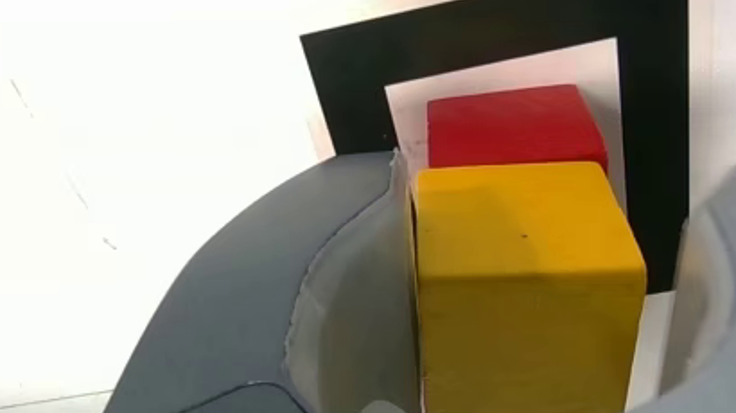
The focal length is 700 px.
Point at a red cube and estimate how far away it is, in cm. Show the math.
Location: (525, 124)
Edges: (427, 123), (596, 128)
Size in the image = sqrt((596 - 427)**2 + (128 - 123)**2) = 169 px
Real size ~ 4.1 cm
Depth = focal length * real size / size in the image = 700 * 4.1 / 169 = 17.0 cm
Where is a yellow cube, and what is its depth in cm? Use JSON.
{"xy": [569, 325], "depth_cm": 12.2}
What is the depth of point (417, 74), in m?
0.185
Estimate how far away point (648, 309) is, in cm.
22.6
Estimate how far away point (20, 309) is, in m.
0.231
